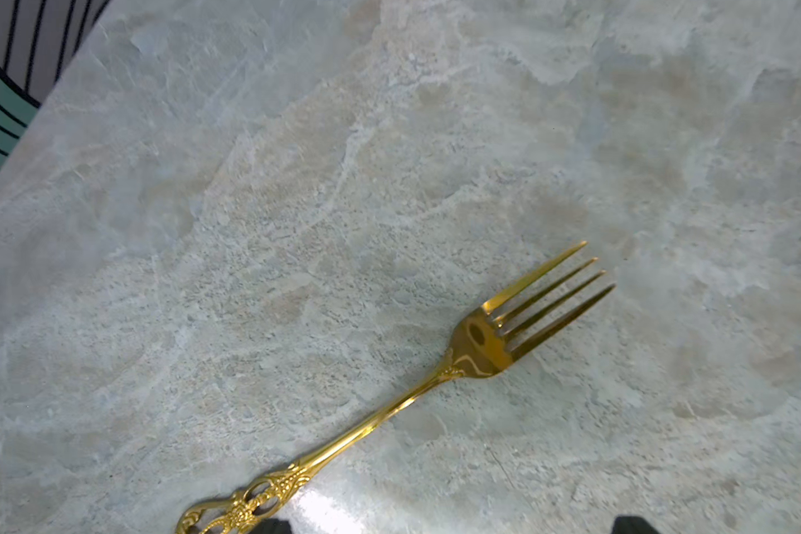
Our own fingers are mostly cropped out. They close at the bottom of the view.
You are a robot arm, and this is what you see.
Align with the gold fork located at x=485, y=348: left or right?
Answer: right
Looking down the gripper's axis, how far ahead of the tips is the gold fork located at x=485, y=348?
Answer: 7.1 cm
